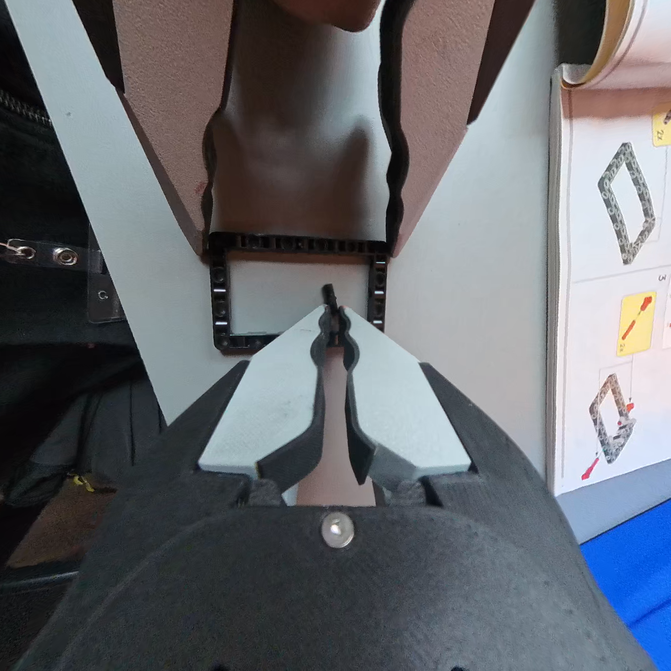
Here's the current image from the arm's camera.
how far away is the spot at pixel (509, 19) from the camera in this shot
About 7.6 cm
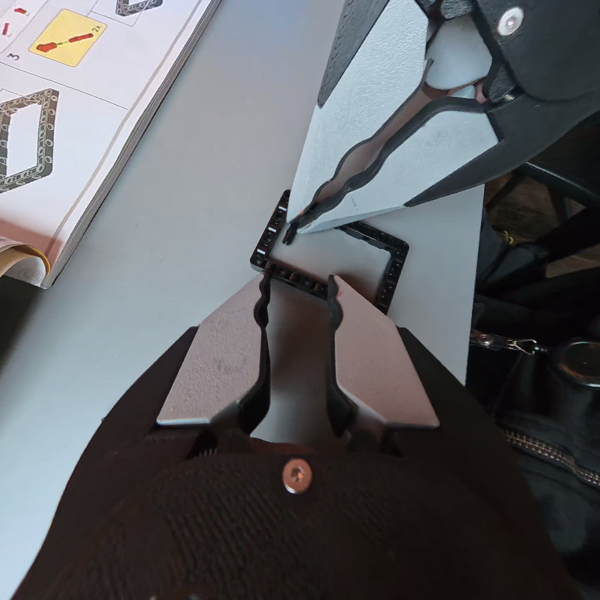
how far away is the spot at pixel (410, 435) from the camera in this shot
About 6.1 cm
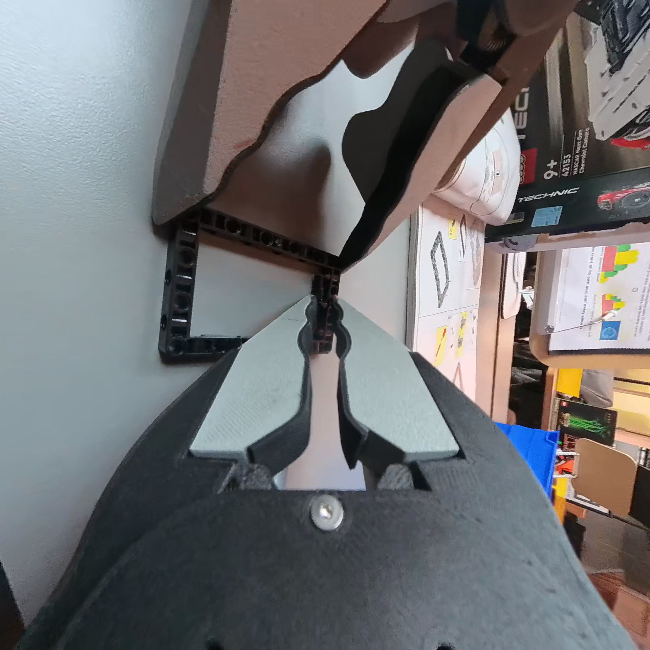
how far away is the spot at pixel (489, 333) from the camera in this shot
About 45.6 cm
